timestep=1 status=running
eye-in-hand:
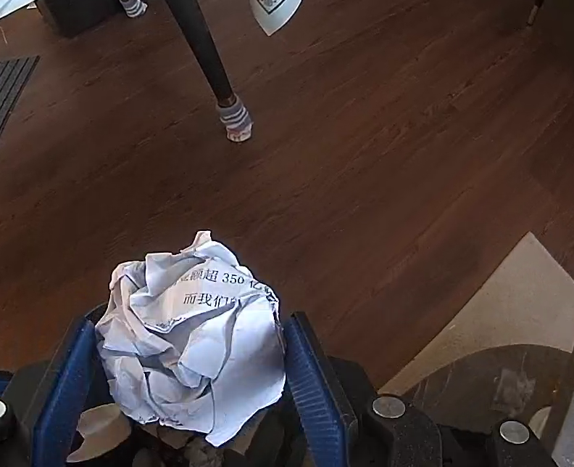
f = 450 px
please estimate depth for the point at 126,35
98.7cm.

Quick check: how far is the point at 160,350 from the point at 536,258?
76.7cm.

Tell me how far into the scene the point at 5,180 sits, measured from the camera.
77.2cm.

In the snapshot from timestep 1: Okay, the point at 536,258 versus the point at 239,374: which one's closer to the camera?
The point at 239,374.

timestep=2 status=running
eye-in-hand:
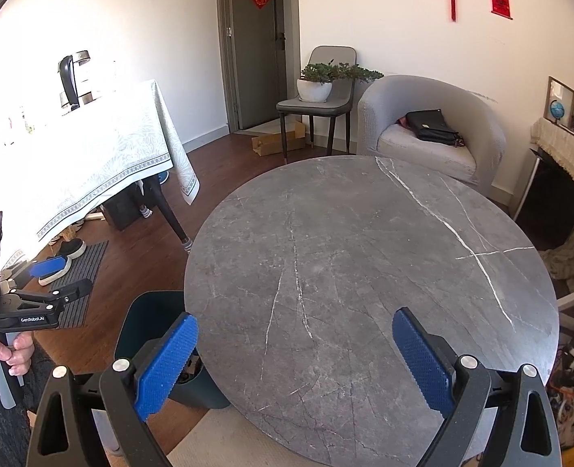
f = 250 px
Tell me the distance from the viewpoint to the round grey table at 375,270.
23.7cm.

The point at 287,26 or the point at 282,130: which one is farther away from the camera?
The point at 287,26.

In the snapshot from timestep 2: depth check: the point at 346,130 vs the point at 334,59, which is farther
The point at 346,130.

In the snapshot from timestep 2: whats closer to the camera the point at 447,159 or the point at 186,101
The point at 447,159.

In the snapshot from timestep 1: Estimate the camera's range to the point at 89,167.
78.7cm.

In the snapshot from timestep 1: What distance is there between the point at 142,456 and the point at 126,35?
95.2cm.

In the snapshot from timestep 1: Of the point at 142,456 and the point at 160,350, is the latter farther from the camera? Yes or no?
No.

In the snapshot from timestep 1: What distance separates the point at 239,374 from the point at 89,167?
79.1cm.

